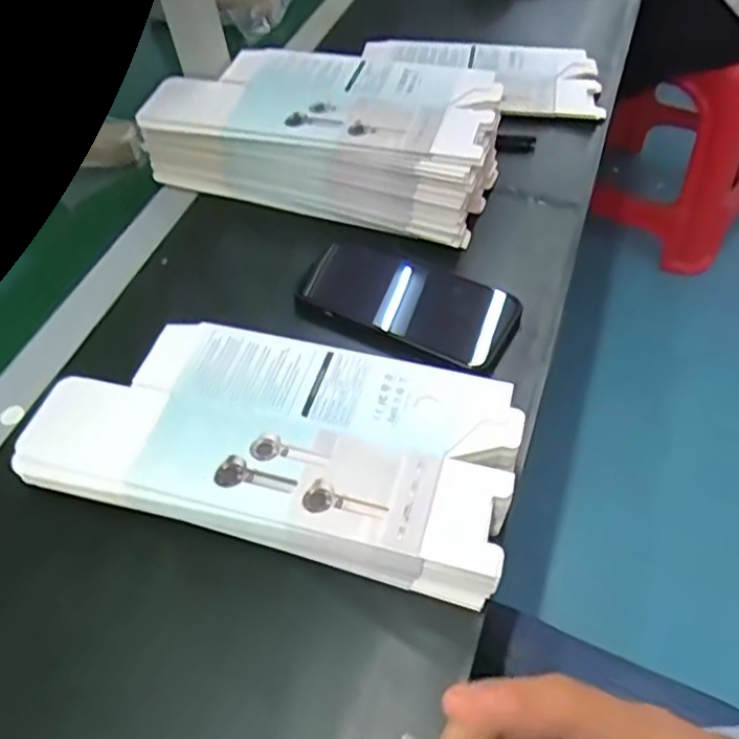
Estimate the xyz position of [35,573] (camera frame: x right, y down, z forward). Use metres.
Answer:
(-0.181, 0.110, 0.375)

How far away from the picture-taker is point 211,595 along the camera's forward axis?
1.229ft

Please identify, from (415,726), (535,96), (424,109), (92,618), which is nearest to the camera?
(415,726)

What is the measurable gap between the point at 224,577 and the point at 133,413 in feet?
0.35

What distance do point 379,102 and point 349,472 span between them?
31.2 centimetres

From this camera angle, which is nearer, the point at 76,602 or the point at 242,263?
the point at 76,602

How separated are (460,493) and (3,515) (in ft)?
0.82

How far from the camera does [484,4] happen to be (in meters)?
0.85

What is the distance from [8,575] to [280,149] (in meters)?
0.34

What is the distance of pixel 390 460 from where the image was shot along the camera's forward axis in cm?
36.9

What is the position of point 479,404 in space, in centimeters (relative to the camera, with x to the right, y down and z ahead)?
(6.2, 2.0, 38.7)

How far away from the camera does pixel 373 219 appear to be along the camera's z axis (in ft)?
1.74

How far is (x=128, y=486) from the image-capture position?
369 millimetres

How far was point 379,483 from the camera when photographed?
36.0 centimetres

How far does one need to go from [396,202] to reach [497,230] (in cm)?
9.1

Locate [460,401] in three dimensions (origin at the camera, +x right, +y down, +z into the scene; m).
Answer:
(0.051, 0.018, 0.391)

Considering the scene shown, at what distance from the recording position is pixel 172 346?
42.8 cm

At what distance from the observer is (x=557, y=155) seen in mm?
609

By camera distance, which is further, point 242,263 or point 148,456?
point 242,263

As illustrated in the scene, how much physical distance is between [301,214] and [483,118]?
0.16 m

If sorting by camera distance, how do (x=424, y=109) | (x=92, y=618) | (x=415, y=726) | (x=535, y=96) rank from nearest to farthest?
(x=415, y=726)
(x=92, y=618)
(x=424, y=109)
(x=535, y=96)

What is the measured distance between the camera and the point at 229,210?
0.57 m

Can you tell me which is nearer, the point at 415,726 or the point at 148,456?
the point at 415,726
